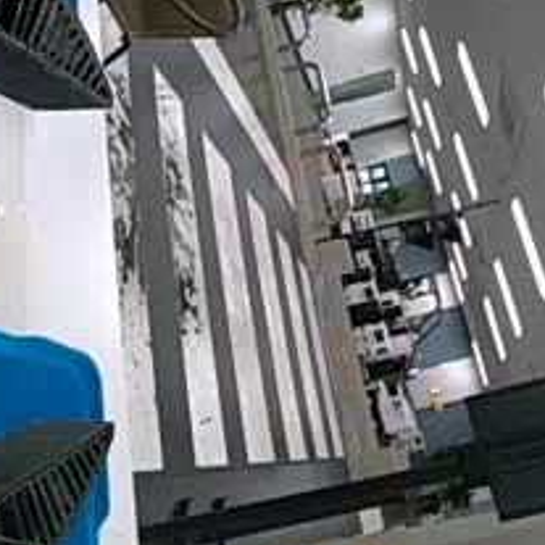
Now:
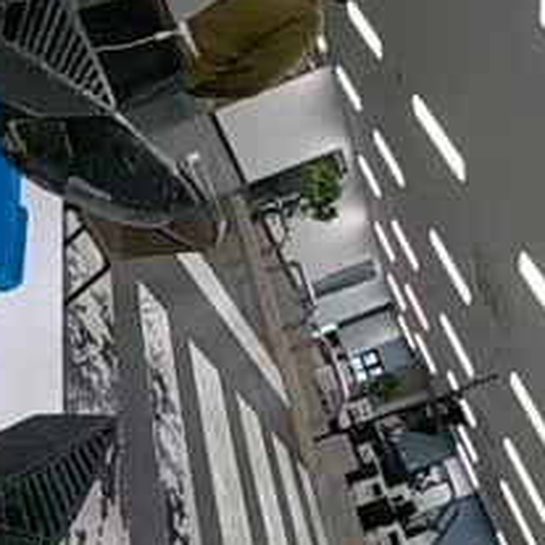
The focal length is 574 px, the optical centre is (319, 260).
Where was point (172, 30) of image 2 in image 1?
out of view
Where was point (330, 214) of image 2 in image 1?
[355, 14]
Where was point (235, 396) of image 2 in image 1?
[245, 192]
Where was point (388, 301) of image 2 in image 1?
[404, 115]
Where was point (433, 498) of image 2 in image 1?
[419, 306]
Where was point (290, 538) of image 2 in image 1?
[286, 322]
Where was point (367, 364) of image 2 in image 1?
[374, 177]
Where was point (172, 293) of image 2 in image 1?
[187, 82]
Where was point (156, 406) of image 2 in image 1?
[171, 191]
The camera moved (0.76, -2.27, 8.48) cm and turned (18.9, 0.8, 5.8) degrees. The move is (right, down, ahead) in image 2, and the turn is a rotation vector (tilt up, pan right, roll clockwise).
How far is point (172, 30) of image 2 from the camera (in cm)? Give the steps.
Same point in image 1: out of view, so can't triangulate
Depth: about 138.4 cm
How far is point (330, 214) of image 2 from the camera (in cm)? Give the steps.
Same point in image 1: (355, 14)
Lens distortion: small
Corrected for the turn = (355, 14) rotated by (-18.9, -0.8, -5.8) degrees = (330, 215)
Shift in y = 215 - 214 = 1 px, too small to triangulate
Depth: about 884.1 cm
